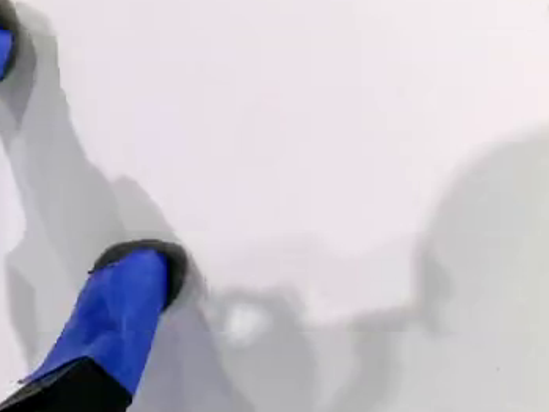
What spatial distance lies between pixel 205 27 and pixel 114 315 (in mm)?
53

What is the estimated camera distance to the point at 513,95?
0.11 m

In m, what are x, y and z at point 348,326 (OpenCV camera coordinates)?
(0.013, 0.022, 0.131)

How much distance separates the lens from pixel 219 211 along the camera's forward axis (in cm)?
13.4

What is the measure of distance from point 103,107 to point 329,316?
0.194 ft

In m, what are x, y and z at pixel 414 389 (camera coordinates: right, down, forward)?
(0.025, 0.032, 0.130)

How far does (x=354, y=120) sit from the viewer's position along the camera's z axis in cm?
12.2

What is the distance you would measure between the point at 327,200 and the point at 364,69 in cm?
2.4

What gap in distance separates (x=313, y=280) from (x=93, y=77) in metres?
0.06

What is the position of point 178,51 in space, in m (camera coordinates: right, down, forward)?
(-0.018, -0.028, 0.129)

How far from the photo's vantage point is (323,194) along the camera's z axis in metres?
0.13

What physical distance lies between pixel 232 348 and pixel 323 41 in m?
0.06

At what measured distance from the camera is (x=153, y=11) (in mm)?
129

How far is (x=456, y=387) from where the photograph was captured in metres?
0.13

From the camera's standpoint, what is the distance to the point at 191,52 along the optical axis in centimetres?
12.8

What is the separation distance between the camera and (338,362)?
134 millimetres

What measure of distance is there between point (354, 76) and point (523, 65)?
0.03m

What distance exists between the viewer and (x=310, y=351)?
13.5cm
